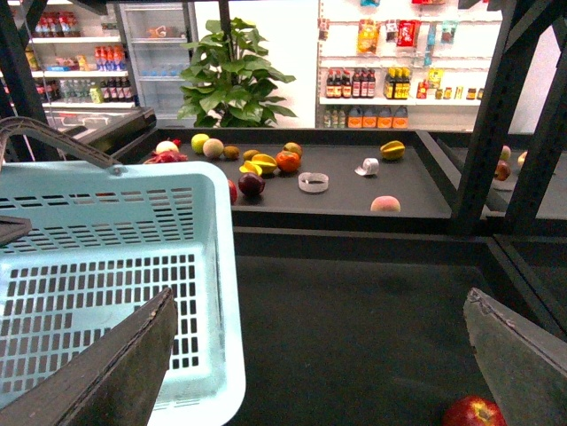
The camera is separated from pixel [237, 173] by 1.26 meters.
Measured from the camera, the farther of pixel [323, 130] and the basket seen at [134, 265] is pixel [323, 130].
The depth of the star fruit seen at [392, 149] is 1.33 meters.
